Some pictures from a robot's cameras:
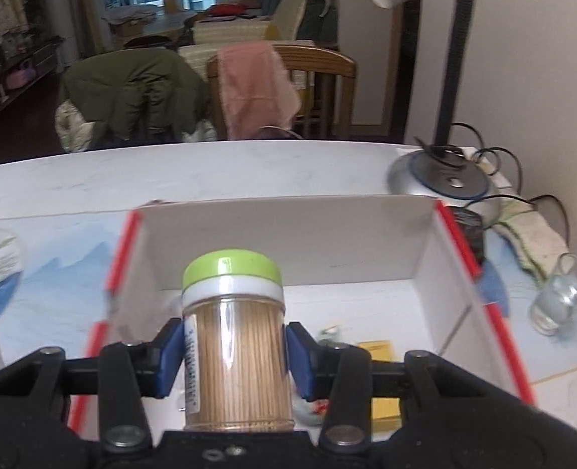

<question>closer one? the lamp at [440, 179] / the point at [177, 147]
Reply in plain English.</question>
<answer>That's the lamp at [440, 179].</answer>
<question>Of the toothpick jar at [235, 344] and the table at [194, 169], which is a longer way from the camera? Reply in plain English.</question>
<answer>the table</answer>
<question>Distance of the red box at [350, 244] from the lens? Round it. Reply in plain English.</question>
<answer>I'd say 37 cm.</answer>
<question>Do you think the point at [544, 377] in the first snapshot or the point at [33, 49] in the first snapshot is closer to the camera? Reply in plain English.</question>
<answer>The point at [544, 377] in the first snapshot, it seems.</answer>
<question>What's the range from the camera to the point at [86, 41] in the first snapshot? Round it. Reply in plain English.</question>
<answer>Depth: 397 cm.</answer>
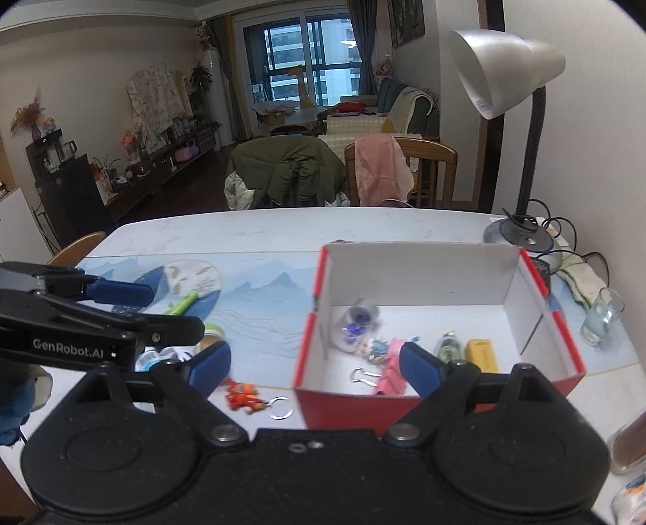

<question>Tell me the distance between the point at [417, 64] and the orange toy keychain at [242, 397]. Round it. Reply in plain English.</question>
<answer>It's about 291 cm.</answer>
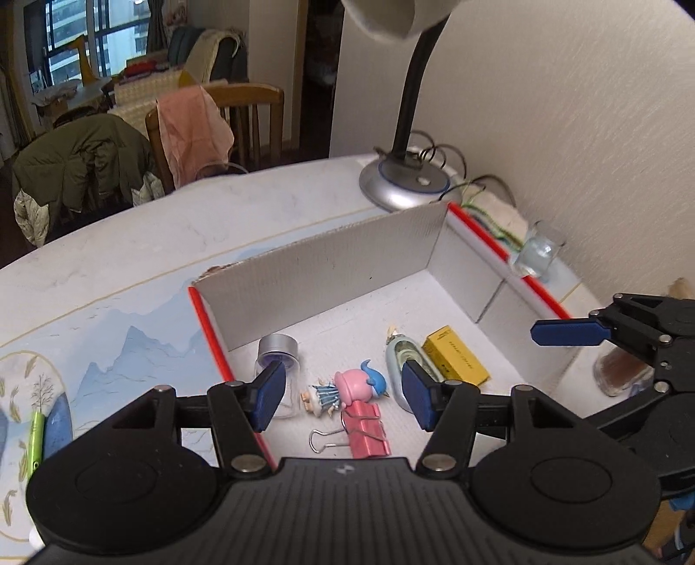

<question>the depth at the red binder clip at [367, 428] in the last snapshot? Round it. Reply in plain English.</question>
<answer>I'd say 27 cm.</answer>
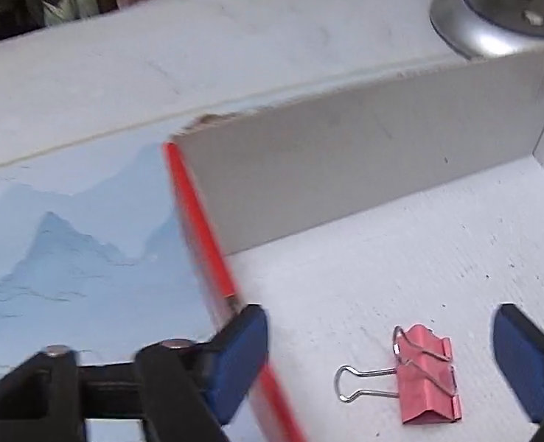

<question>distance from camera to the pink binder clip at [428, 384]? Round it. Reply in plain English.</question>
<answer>28 cm from the camera.</answer>
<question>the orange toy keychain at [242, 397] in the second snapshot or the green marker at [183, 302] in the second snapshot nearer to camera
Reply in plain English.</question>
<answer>Should be the orange toy keychain.</answer>
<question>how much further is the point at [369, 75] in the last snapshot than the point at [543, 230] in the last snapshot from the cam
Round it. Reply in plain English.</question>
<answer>It's 11 cm farther away.</answer>
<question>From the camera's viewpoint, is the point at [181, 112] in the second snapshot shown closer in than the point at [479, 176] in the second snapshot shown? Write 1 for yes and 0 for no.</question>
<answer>0</answer>
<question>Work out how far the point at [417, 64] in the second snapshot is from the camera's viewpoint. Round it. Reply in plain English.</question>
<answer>212 cm or so.</answer>
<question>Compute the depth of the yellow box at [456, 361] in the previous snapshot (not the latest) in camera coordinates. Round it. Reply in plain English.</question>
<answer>It's roughly 30 cm from the lens.</answer>
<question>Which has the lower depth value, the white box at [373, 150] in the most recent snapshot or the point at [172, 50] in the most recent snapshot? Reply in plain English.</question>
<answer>The white box at [373, 150] in the most recent snapshot is in front.</answer>
